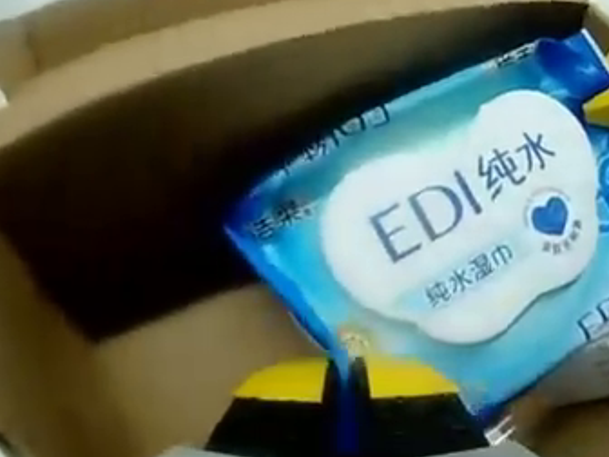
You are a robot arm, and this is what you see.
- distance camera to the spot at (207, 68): 9.1 centimetres.
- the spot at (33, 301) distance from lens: 9.6 centimetres.
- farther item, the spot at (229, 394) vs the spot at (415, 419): The spot at (229, 394).
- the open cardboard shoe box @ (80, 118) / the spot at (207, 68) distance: 3.6 centimetres.
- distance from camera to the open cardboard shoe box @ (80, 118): 8.2 centimetres.
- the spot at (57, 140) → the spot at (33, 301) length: 5.1 centimetres.
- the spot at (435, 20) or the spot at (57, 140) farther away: The spot at (435, 20).
